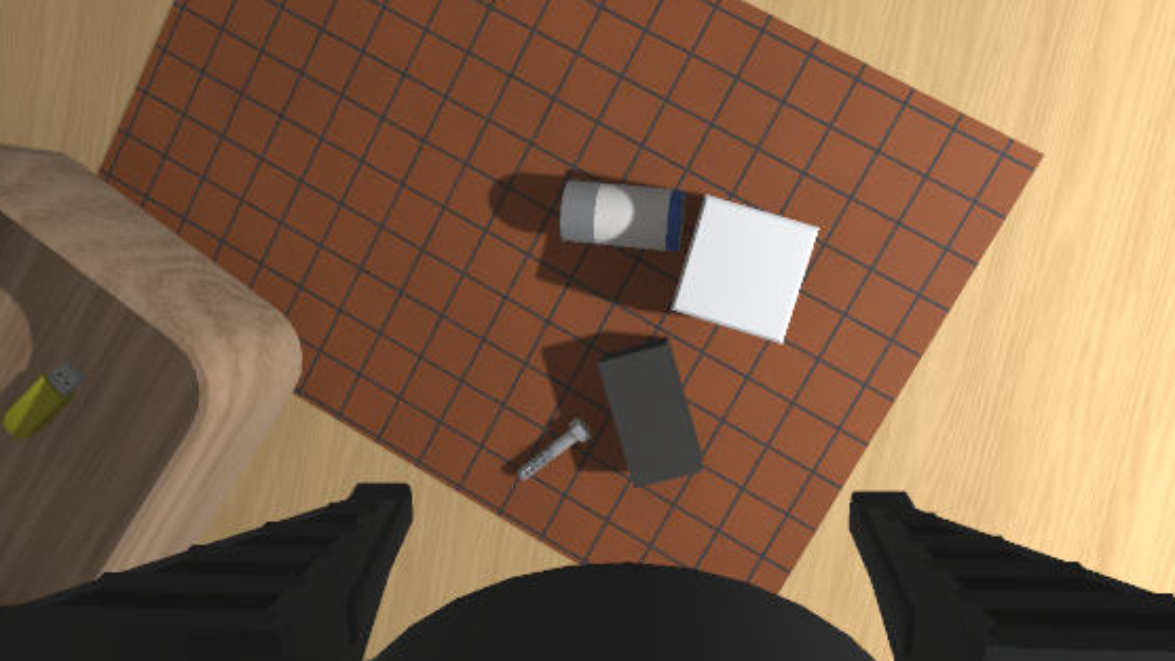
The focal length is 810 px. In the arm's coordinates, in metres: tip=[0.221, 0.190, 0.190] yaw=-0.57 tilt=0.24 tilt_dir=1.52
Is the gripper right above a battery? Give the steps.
Battery: pixel (622, 216)
Spot straight below the gripper: (690, 316)
Error right in the image ≈ -0.026 m
Error up in the image ≈ 0.044 m
Image right, in the arm's axes = (cos(yaw), sin(yaw)) = (cos(-0.57), sin(-0.57)) = (0.842, -0.540)
Image up, in the arm's axes = (-sin(yaw), cos(yaw)) = (0.540, 0.842)
Move = error right × image right + error up × image up = -0.026 × (0.842, -0.540) + 0.044 × (0.540, 0.842) = (0.002, 0.051) m
Goal = tip + move = (0.221, 0.190) + (0.002, 0.051) = (0.223, 0.241) m
Distance to move = √(0.002² + 0.051²) = 0.051 m
Lined up (within 0.02 m)? 0.051 ≥ 0.02, so no
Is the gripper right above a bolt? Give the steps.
Bolt: pixel (556, 448)
Spot straight below the gripper: (690, 316)
Error right in the image ≈ -0.057 m
Error up in the image ≈ -0.061 m
Image right, in the arm's axes = (cos(yaw), sin(yaw)) = (cos(-0.57), sin(-0.57)) = (0.842, -0.540)
Image up, in the arm's axes = (-sin(yaw), cos(yaw)) = (0.540, 0.842)
Move = error right × image right + error up × image up = -0.057 × (0.842, -0.540) + (-0.061) × (0.540, 0.842) = (-0.081, -0.021) m
Goal = tip + move = (0.221, 0.190) + (-0.081, -0.021) = (0.140, 0.169) m
Distance to move = √((-0.081)² + (-0.021)²) = 0.084 m
Lined up (within 0.02 m)? 0.084 ≥ 0.02, so no
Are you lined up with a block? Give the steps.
Block: pixel (744, 269)
Spot straight below the gripper: (690, 316)
Error right in the image ≈ 0.023 m
Error up in the image ≈ 0.025 m
Image right, in the arm's axes = (cos(yaw), sin(yaw)) = (cos(-0.57), sin(-0.57)) = (0.842, -0.540)
Image up, in the arm's axes = (-sin(yaw), cos(yaw)) = (0.540, 0.842)
Move = error right × image right + error up × image up = 0.023 × (0.842, -0.540) + 0.025 × (0.540, 0.842) = (0.033, 0.009) m
Goal = tip + move = (0.221, 0.190) + (0.033, 0.009) = (0.254, 0.199) m
Distance to move = √(0.033² + 0.009²) = 0.034 m
Lined up (within 0.02 m)? 0.034 ≥ 0.02, so no
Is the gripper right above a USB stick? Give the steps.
USB stick: pixel (43, 402)
Spot straight below the gripper: (690, 316)
Error right in the image ≈ -0.309 m
Error up in the image ≈ -0.050 m
Image right, in the arm's axes = (cos(yaw), sin(yaw)) = (cos(-0.57), sin(-0.57)) = (0.842, -0.540)
Image up, in the arm's axes = (-sin(yaw), cos(yaw)) = (0.540, 0.842)
Move = error right × image right + error up × image up = -0.309 × (0.842, -0.540) + (-0.050) × (0.540, 0.842) = (-0.287, 0.125) m
Goal = tip + move = (0.221, 0.190) + (-0.287, 0.125) = (-0.066, 0.315) m
Distance to move = √((-0.287)² + 0.125²) = 0.313 m
Lined up (within 0.02 m)? 0.313 ≥ 0.02, so no
